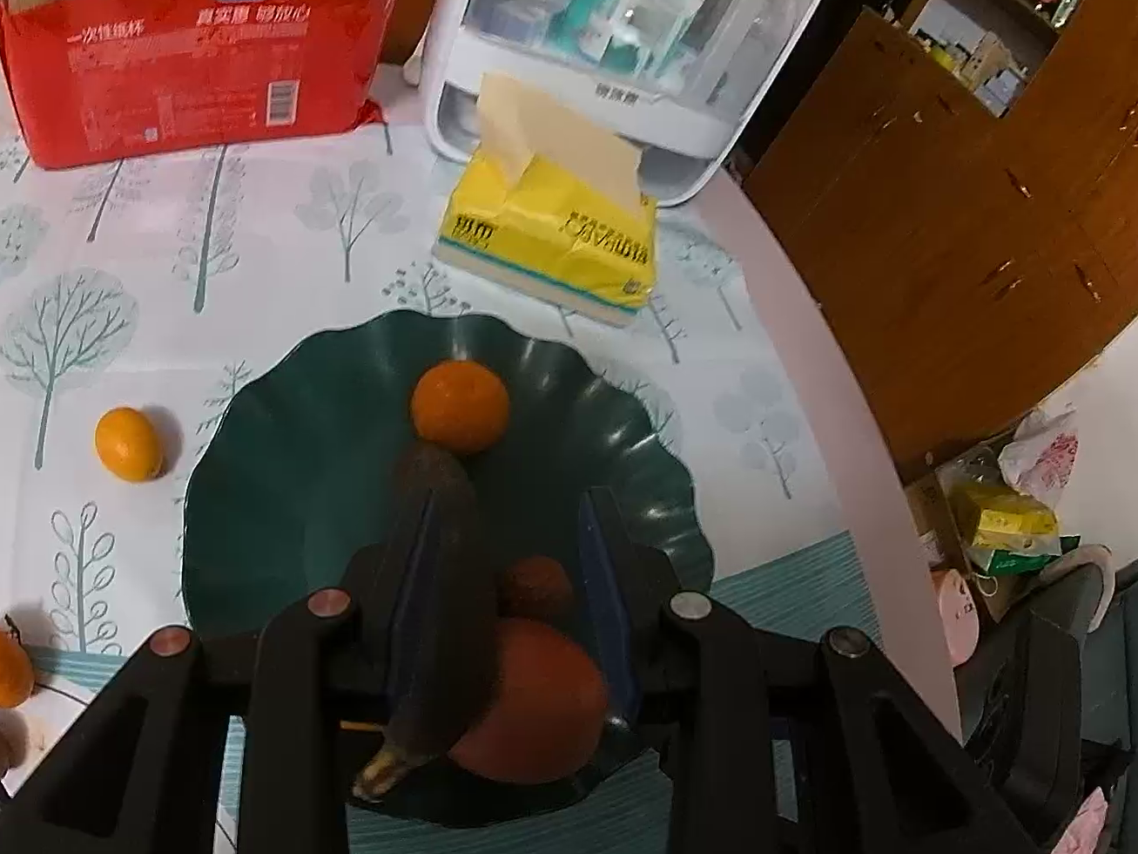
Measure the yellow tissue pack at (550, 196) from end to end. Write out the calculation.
True size ≈ 12.7 cm
Endpoints: (466, 167), (654, 233)
Size in the image = sqrt((654 - 466)^2 + (233 - 167)^2) = 199 px
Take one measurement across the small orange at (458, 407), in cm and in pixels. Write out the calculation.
True size ≈ 4.5 cm
Endpoints: (411, 407), (508, 407)
Size in the image = 508 - 411 = 97 px
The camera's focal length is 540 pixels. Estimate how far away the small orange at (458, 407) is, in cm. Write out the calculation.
Depth = focal length * true size / size in the image = 540 * 4.5 / 97 = 25.1 cm
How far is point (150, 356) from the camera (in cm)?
23.9
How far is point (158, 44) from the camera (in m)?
0.238
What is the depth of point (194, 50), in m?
0.255
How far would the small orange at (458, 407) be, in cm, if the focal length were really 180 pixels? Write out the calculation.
Depth = focal length * true size / size in the image = 180 * 4.5 / 97 = 8.4 cm
